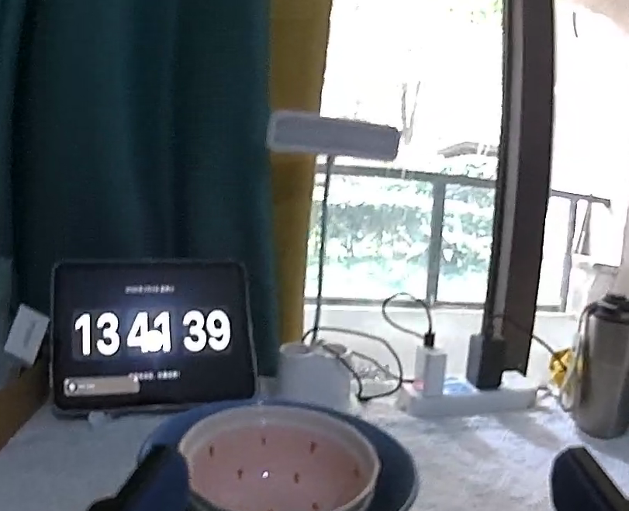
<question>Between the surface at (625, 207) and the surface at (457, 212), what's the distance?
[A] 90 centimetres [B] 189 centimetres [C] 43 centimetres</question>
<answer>A</answer>
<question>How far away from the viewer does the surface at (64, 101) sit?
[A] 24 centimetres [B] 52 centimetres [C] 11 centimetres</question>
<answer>B</answer>
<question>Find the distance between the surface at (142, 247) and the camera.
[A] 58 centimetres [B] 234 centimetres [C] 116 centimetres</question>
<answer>A</answer>
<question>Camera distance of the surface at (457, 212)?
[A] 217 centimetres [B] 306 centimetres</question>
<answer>A</answer>
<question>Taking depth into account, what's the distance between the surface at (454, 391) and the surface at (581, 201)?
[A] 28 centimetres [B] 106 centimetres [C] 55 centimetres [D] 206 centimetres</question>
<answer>D</answer>
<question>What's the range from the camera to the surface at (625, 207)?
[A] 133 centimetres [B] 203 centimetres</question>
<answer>B</answer>
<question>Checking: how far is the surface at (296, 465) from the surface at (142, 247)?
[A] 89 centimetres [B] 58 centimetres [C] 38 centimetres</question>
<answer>C</answer>
